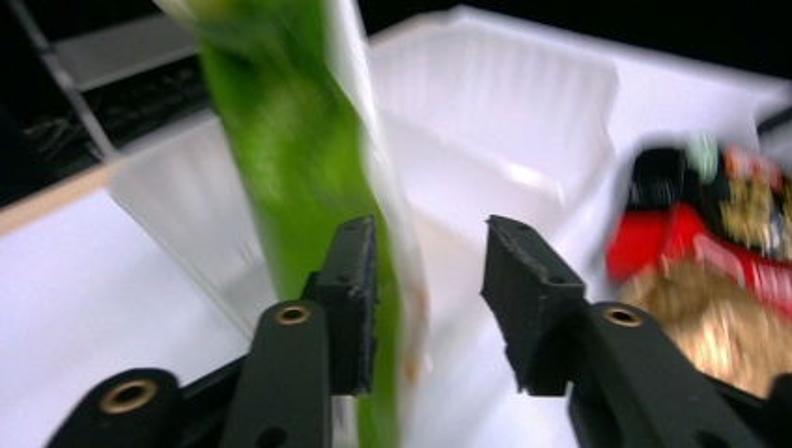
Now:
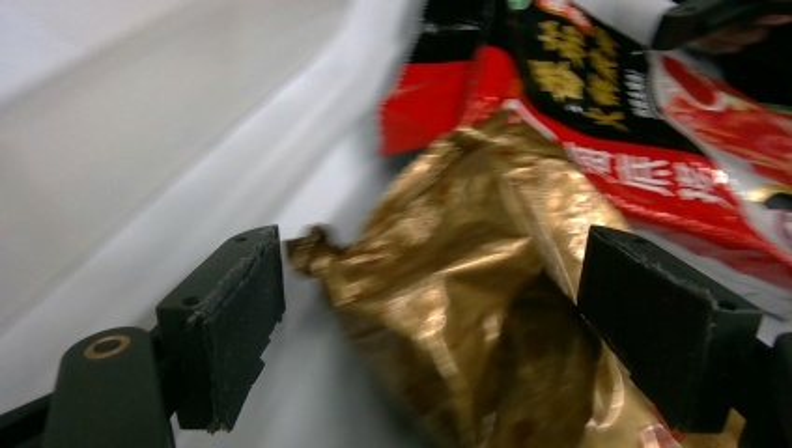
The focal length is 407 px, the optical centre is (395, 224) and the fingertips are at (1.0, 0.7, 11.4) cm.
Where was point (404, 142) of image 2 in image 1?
[622, 268]
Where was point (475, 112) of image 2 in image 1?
[670, 250]
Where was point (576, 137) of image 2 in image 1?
[756, 257]
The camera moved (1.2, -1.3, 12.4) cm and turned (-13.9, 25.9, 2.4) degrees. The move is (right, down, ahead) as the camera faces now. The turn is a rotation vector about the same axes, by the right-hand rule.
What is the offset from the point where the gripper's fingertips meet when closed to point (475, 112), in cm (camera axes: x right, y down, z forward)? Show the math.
Same point in image 1: (670, 250)
Lens distortion: small
Without the rotation = (670, 250) rotated by (13.9, -25.9, -2.4) degrees = (454, 146)
Disparity in y = 146 - 112 = 34 px
Pixels from centre = 146 - 224 = -78 px
Depth = (focal length × move down - pixels from centre × move ahead) / disparity = (407 × (-1.3) - (-78) × 12.4) / 34 = (-529.1 - (-967.2)) / 34 = 438.1 / 34 = 12.9 cm
Right of the camera = (x - centre x) × depth / focal length = (475 - 395) × 12.9 / 407 = 2.5 cm
Down from the camera = (y - centre y) × depth / focal length = (112 - 224) × 12.9 / 407 = -3.5 cm
From the fingertips = (right, down, depth) - fingertips = (2.5, -3.5, 12.9) - (1.0, 0.7, 11.4) = (1.5, -4.2, 1.5) cm
Would the fingertips close on that exact spot? no
